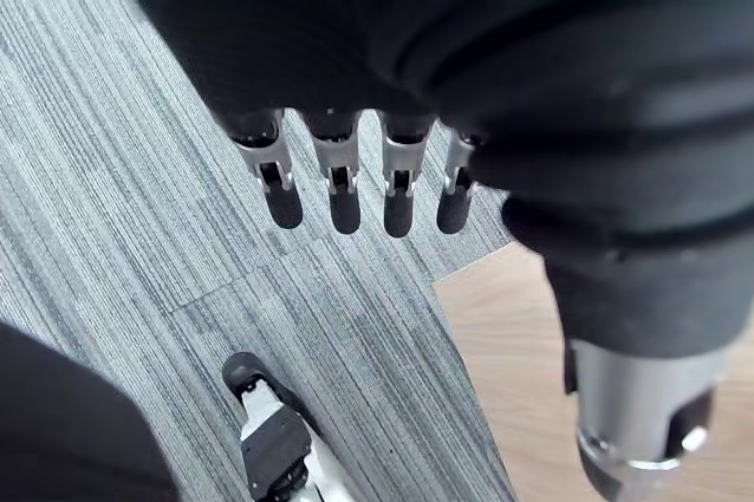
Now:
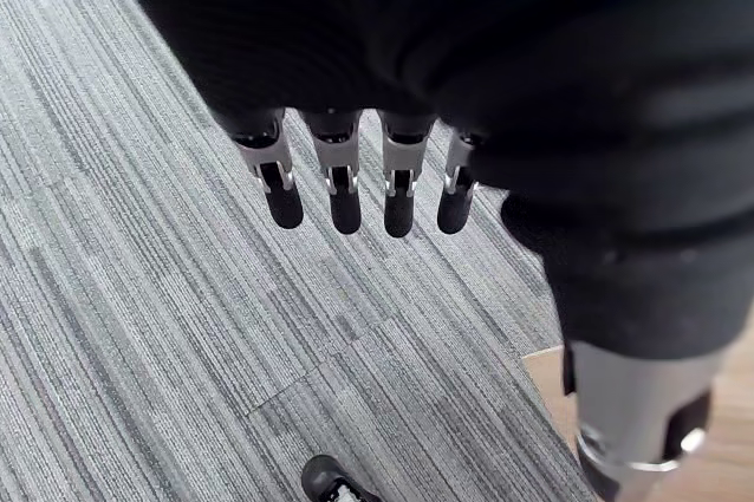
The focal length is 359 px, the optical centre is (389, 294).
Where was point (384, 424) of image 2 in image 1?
[305, 332]
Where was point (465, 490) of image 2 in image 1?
[372, 392]
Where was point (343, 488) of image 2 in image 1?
[260, 381]
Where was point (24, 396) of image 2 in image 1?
out of view
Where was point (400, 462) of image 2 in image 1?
[316, 365]
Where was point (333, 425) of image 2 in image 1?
[256, 329]
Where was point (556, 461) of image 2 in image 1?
[454, 374]
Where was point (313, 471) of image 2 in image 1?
[234, 365]
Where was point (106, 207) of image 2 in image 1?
[31, 95]
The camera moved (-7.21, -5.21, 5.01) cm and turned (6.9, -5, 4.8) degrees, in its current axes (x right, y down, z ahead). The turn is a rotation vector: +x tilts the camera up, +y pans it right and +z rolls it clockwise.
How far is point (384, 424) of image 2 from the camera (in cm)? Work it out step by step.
Same point in image 1: (305, 332)
Lens distortion: small
With the camera's turn undone = (305, 332) rotated by (-6.9, 5, -4.8) degrees = (341, 381)
Parallax in x = 341 − 384 = -43 px
Pixels from centre = 341 − 389 = -48 px
Depth = (focal length × move right − pixels from centre × move ahead) / parallax = (359 × (-7.21) − (-48) × 5.01) / (-43) = (-2588.39 − (-240.48)) / (-43) = -2347.91 / (-43) = 54.6 cm
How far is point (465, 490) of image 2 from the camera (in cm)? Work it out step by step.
Same point in image 1: (372, 392)
Lens distortion: small
With the camera's turn undone = (372, 392) rotated by (-6.9, 5, -4.8) degrees = (414, 440)
Parallax in x = 414 − 465 = -51 px
Pixels from centre = 414 − 389 = 25 px
Depth = (focal length × move right − pixels from centre × move ahead) / parallax = (359 × (-7.21) − 25 × 5.01) / (-51) = (-2588.39 − 125.25) / (-51) = -2713.64 / (-51) = 53.2 cm
